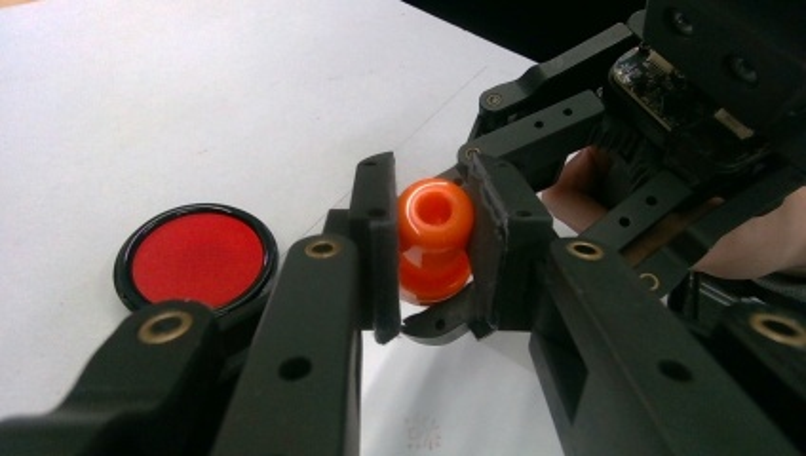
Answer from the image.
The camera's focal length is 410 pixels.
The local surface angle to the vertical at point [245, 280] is 87 deg.
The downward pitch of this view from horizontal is 48 deg.
